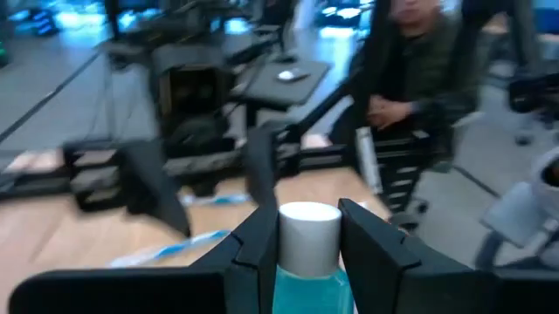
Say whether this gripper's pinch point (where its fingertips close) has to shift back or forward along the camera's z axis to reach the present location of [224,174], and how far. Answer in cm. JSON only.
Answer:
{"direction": "forward", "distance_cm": 13.2}

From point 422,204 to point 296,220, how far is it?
206.1 cm

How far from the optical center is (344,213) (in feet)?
0.31

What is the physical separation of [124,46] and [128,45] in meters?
0.01

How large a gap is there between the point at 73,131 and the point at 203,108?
110.18 inches

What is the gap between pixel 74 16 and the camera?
175.82 inches

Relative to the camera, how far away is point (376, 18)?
527mm

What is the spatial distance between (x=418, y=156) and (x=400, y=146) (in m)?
0.05

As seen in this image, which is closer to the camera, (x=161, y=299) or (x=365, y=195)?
(x=161, y=299)

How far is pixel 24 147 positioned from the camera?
2.16 m

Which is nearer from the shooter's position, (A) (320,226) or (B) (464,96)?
(A) (320,226)

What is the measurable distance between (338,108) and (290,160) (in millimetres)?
439

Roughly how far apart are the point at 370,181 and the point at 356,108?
0.539 feet

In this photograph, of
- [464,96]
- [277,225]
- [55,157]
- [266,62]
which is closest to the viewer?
[277,225]

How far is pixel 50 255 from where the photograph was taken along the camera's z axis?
41.8 cm

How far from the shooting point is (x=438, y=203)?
6.351 feet

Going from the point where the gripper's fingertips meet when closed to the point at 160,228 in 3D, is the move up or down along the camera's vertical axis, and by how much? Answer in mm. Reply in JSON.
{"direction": "down", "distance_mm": 99}

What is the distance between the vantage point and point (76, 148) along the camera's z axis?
0.602 feet

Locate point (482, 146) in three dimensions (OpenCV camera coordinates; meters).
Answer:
(1.934, -0.132, 2.699)

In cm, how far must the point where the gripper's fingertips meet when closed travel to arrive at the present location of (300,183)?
51.3

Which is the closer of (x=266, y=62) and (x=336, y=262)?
(x=336, y=262)

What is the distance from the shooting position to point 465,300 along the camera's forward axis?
1.61 inches

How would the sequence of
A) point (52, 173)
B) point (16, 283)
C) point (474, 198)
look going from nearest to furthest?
point (16, 283), point (52, 173), point (474, 198)

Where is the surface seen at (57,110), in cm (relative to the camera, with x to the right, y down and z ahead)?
(-220.0, -48.6, 274.3)

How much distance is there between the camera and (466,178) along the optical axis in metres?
2.23

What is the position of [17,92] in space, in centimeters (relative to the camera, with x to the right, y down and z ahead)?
(-284.8, -73.1, 301.6)

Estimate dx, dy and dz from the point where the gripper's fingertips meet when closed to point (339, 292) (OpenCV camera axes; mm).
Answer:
(9, 25, -16)
